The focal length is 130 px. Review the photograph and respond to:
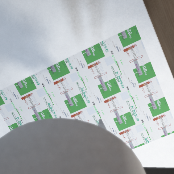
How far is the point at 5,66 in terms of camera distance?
0.266 metres

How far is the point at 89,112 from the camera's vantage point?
0.824ft

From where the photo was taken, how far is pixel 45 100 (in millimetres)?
263

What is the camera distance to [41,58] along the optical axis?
25.2 centimetres

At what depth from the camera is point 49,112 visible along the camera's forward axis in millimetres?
265

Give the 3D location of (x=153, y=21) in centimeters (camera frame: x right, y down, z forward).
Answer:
(39.8, -39.6, 73.7)

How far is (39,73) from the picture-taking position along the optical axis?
257 millimetres

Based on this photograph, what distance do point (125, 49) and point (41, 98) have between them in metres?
0.180

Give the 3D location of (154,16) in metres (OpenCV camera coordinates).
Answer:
(0.402, -0.424, 0.732)

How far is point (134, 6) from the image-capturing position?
0.685ft

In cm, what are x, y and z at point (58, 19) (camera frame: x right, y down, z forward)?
(-4.7, -11.5, 23.6)

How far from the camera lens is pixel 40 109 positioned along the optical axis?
268 mm

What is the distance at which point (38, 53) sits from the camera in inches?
9.91

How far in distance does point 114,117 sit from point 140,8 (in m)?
0.197

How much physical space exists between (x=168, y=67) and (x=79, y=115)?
0.603 feet
